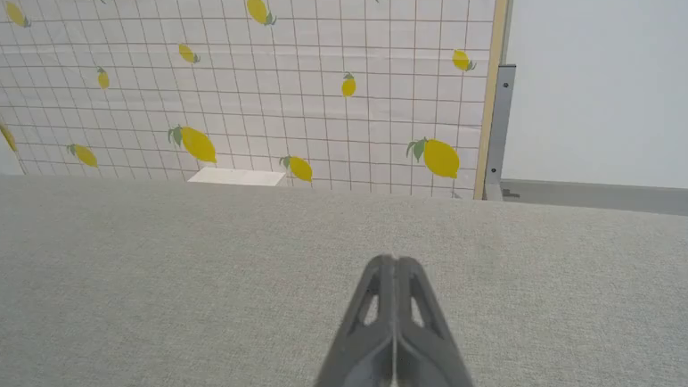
In three-dimensional space, how far apart are the point at <634, 8> and the point at <228, 310>?
A: 1.017 m B: 0.600 m
A: 1.017 m

From the camera's point of view, is the point at <634, 8> or the point at <673, 207> farther away?
A: the point at <634, 8> B: the point at <673, 207>
B: the point at <673, 207>

how far away is the point at <545, 61> from the camera in this shot
A: 1.808 m B: 0.992 m
B: 0.992 m

